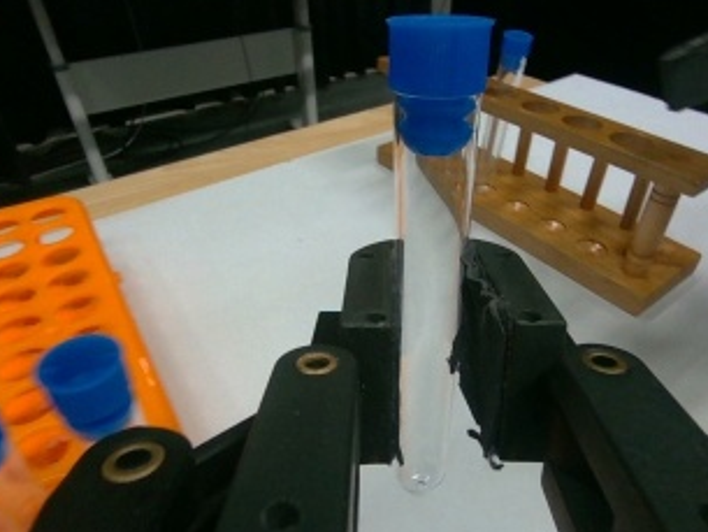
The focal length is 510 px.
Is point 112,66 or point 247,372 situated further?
point 112,66

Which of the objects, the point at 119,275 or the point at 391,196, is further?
the point at 391,196

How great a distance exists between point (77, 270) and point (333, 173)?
0.220 metres

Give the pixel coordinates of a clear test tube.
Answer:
[437,277]

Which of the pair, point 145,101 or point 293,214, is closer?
point 293,214

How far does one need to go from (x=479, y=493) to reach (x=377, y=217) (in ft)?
0.684

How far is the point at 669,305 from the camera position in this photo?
0.920ft

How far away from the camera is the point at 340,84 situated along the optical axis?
2.468m

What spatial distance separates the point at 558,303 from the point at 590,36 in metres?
1.085

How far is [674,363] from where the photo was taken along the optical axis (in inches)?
9.71

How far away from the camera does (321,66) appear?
2.371 meters

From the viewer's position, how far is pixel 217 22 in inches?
73.63

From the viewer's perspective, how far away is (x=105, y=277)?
238 mm

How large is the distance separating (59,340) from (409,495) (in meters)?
0.153

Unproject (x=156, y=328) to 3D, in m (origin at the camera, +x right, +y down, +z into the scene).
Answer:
(-0.106, 0.034, 0.279)

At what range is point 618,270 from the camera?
0.283m

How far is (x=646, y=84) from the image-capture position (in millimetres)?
1030

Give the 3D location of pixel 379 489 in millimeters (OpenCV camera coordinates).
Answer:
(11, 90, 202)
